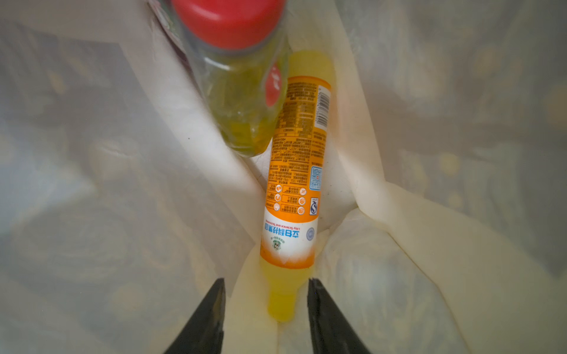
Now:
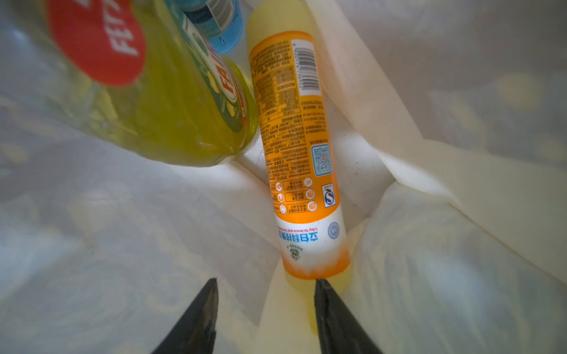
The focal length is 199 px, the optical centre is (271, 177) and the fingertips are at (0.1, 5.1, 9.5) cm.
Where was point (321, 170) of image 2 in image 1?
[313, 186]
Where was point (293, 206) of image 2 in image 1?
[286, 206]
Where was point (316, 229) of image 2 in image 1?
[299, 229]
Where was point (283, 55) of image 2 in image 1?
[310, 93]
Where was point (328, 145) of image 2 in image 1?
[322, 169]
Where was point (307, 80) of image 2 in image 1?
[321, 117]
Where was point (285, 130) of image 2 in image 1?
[296, 147]
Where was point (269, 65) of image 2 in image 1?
[298, 95]
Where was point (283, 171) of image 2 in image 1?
[285, 177]
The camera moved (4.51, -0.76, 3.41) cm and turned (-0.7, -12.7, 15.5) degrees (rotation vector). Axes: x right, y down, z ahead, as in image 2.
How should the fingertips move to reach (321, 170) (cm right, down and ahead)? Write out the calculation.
Same point in image 1: (313, 186)
Lens distortion: small
Without the rotation = (313, 186) rotated by (0.7, 12.7, -15.5) degrees = (362, 165)
Shift in x = 362 - 321 = 41 px
Pixels from centre = 362 - 271 = 91 px
Depth = (focal length × move right - pixels from centre × move ahead) / shift = (199 × 4.51 - 91 × 3.41) / 41 = (897.49 - 310.31) / 41 = 587.18 / 41 = 14.3 cm
Right of the camera = (x - centre x) × depth / focal length = (321 - 271) × 14.3 / 199 = 3.6 cm
Down from the camera = (y - centre y) × depth / focal length = (170 - 177) × 14.3 / 199 = -0.5 cm
From the fingertips = (right, down, depth) - fingertips = (3.6, -0.5, 14.3) - (0.1, 5.1, 9.5) = (3.5, -5.6, 4.8) cm
Would closing now pinch that exact spot? no
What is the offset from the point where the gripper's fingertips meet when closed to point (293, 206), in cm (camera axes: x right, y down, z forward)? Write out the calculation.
Same point in image 1: (286, 206)
Lens distortion: small
Without the rotation = (286, 206) rotated by (0.7, 12.7, -15.5) degrees = (339, 193)
Shift in x = 339 - 293 = 46 px
Pixels from centre = 339 - 271 = 68 px
Depth = (focal length × move right - pixels from centre × move ahead) / shift = (199 × 4.51 - 68 × 3.41) / 46 = (897.49 - 231.88) / 46 = 665.61 / 46 = 14.5 cm
Right of the camera = (x - centre x) × depth / focal length = (293 - 271) × 14.5 / 199 = 1.6 cm
Down from the camera = (y - centre y) × depth / focal length = (206 - 177) × 14.5 / 199 = 2.1 cm
From the fingertips = (right, down, depth) - fingertips = (1.6, 2.1, 14.5) - (0.1, 5.1, 9.5) = (1.5, -3.0, 5.0) cm
Would closing now pinch that exact spot? no
